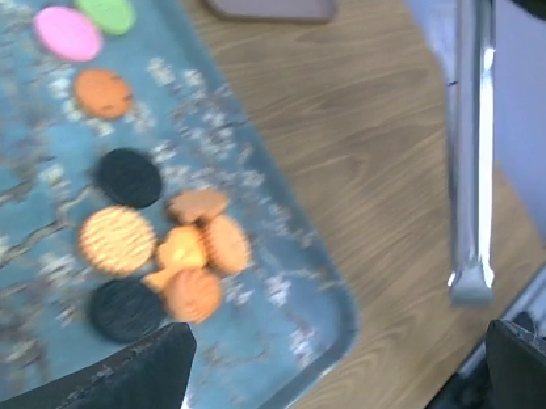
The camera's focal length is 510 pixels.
Pushing it toward the image centre, which direction does the blue blossom-patterned tray at (11, 151) go: left or right?
Right
If only the left half of the picture were kept, would the part of the blue blossom-patterned tray at (11, 151) be cropped out?
No
If a grasp were aimed at the exact centre of this view, on which side of the pink cookie at (66, 30) would the gripper close, right or left?
Right
